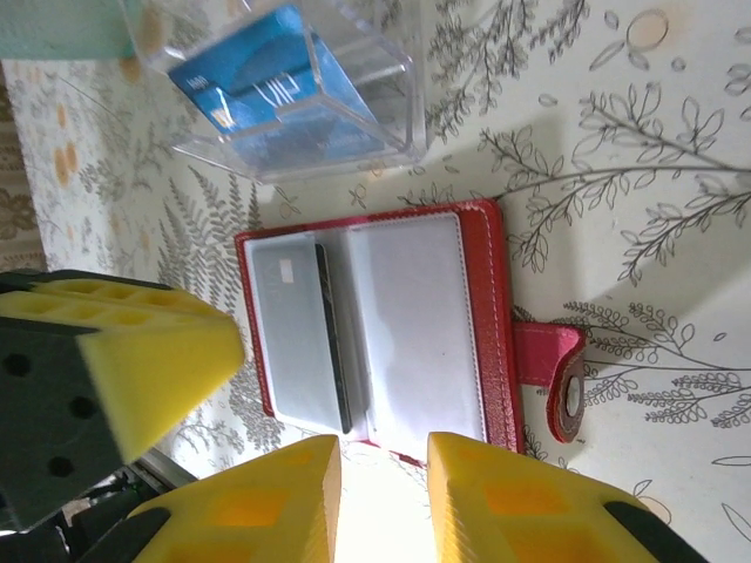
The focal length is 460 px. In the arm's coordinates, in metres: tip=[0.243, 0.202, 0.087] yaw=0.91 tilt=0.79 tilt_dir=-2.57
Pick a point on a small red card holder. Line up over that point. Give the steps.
Small red card holder: pixel (518, 354)
Spot straight below the gripper: (541, 356)
Offset right in the picture ≈ -0.007 m
Offset up in the picture ≈ -0.002 m
Picture right, in the arm's axes = (cos(yaw), sin(yaw)) = (cos(0.91), sin(0.91)) = (0.614, 0.790)
Picture up, in the arm's axes = (-sin(yaw), cos(yaw)) = (-0.790, 0.614)
Move = offset right × picture right + offset up × picture up = -0.007 × (0.614, 0.790) + (-0.002) × (-0.790, 0.614) = (-0.003, -0.007) m
Target = tip + move = (0.243, 0.202) + (-0.003, -0.007) = (0.240, 0.195) m
Distance to move = √((-0.003)² + (-0.007)²) = 0.008 m
Lined up before the move (within 0.02 m)? 0.008 < 0.02, so yes
